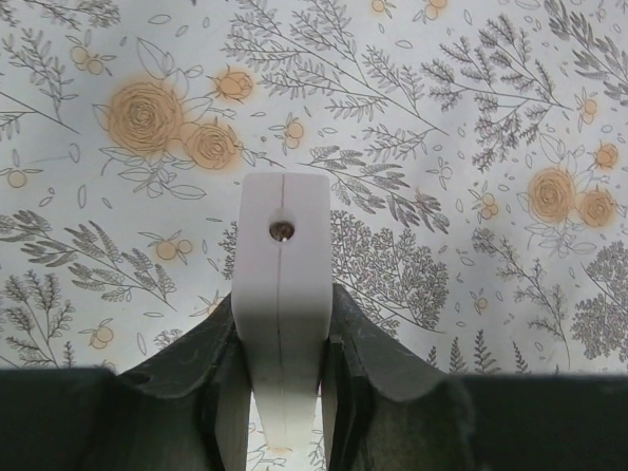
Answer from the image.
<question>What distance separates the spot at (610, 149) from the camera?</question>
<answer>Approx. 13.4in</answer>
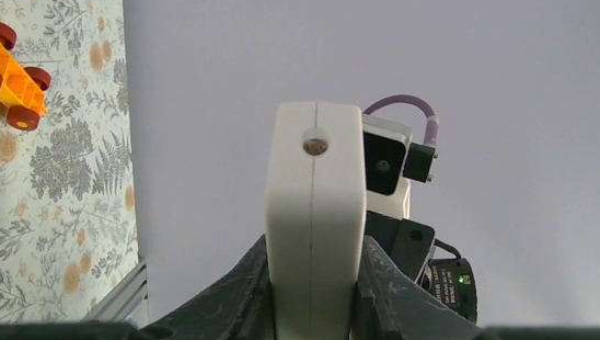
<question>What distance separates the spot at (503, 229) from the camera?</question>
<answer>Approx. 33.1in</answer>
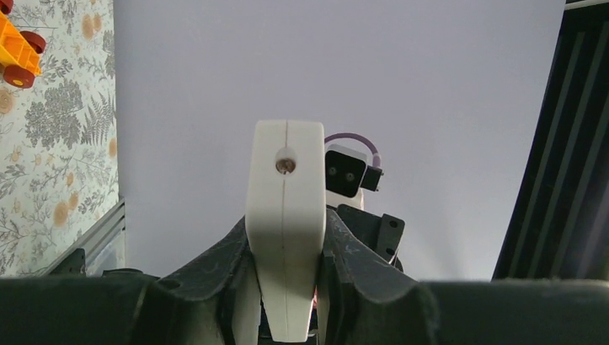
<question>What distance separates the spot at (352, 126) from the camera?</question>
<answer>Approx. 32.1in</answer>
